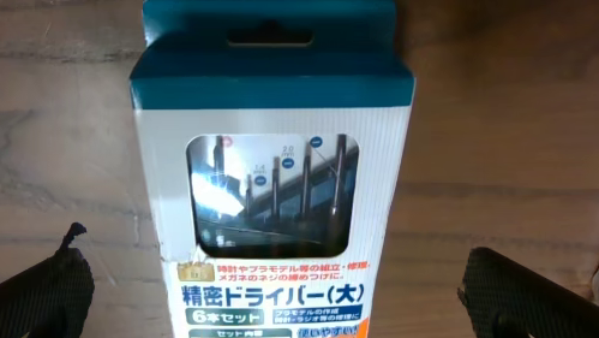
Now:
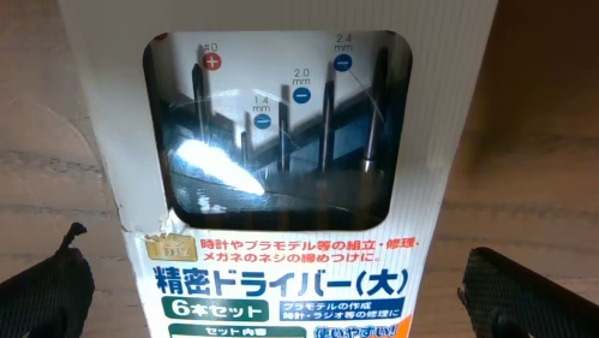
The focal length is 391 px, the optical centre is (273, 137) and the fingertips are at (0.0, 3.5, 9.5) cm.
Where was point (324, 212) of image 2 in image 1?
[303, 244]
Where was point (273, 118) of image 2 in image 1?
[267, 178]
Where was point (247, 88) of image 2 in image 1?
[250, 158]
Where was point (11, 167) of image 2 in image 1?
[69, 212]
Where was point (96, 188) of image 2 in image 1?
[132, 226]
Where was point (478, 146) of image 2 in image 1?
[411, 193]
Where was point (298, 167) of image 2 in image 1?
[286, 212]
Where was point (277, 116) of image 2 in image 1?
[271, 178]
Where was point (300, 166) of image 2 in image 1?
[287, 212]
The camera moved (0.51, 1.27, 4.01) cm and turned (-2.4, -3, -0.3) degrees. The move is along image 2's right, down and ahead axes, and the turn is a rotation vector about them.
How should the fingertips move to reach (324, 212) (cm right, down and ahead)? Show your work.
In image 1: (303, 244)
Lens distortion: small
With the camera's turn undone = (303, 244) rotated by (2.4, 3, 0.3) degrees = (323, 227)
Parallax in y = 227 − 212 = 15 px
Pixels from centre = 227 − 137 = 90 px
Depth = (focal length × move down − pixels from centre × move ahead) ÷ parallax = (391 × 1.27 − 90 × 4.01) ÷ 15 = (496.57 − 360.9) ÷ 15 = 135.67 ÷ 15 = 9.0 cm
Right of the camera = (x − centre x) × depth ÷ focal length = (324 − 273) × 9.0 ÷ 391 = 1.2 cm
Down from the camera = (y − centre y) × depth ÷ focal length = (212 − 137) × 9.0 ÷ 391 = 1.7 cm
Offset = (right, down, depth) − fingertips = (1.2, 1.7, 9.0) − (0.0, 3.5, 9.5) = (1.2, -1.8, -0.5) cm
Between the fingers? maybe
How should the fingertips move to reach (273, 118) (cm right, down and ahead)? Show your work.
In image 1: (267, 178)
Lens distortion: small
With the camera's turn undone = (267, 178) rotated by (2.4, 3, 0.3) degrees = (287, 162)
Parallax in y = 162 − 118 = 44 px
Pixels from centre = 162 − 137 = 25 px
Depth = (focal length × move down − pixels from centre × move ahead) ÷ parallax = (391 × 1.27 − 25 × 4.01) ÷ 44 = (496.57 − 100.25) ÷ 44 = 396.32 ÷ 44 = 9.0 cm
Right of the camera = (x − centre x) × depth ÷ focal length = (273 − 273) × 9.0 ÷ 391 = 0.0 cm
Down from the camera = (y − centre y) × depth ÷ focal length = (118 − 137) × 9.0 ÷ 391 = -0.4 cm
Offset = (right, down, depth) − fingertips = (0.0, -0.4, 9.0) − (0.0, 3.5, 9.5) = (0.0, -3.9, -0.5) cm
Between the fingers? no
